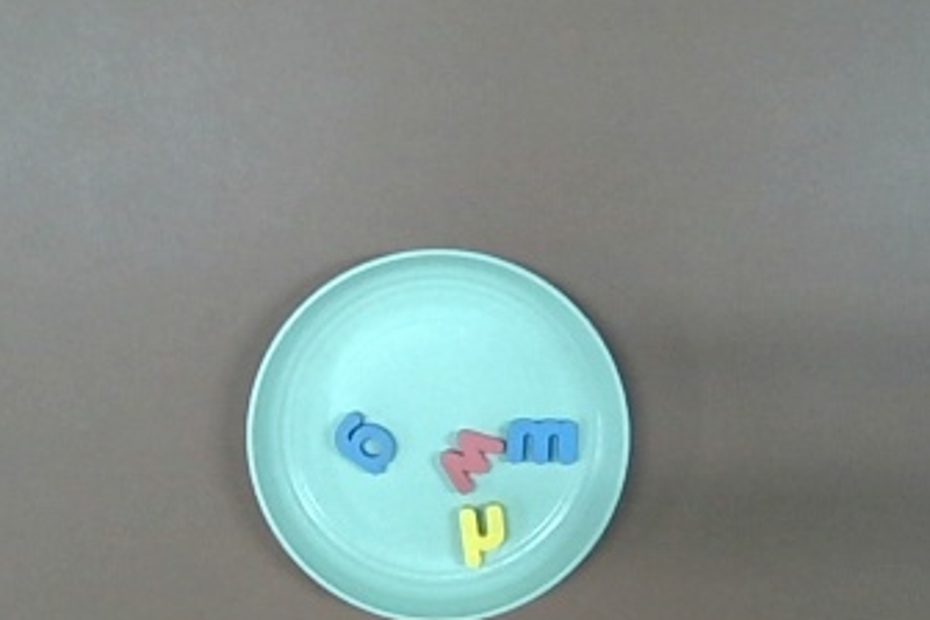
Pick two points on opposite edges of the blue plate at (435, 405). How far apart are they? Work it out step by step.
Physical size ~ 20.0 cm
Edges: (247, 435), (629, 435)
Apparent size = 629 - 247 = 382 px
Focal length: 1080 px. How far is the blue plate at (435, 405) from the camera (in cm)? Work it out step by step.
Distance from the camera = focal length * physical size / apparent size = 1080 * 20.0 / 382 = 56.5 cm
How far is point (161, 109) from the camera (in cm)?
56.1
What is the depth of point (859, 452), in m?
0.587
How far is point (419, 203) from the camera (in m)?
0.568
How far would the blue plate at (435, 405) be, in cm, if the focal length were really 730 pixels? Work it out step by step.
Distance from the camera = focal length * physical size / apparent size = 730 * 20.0 / 382 = 38.2 cm
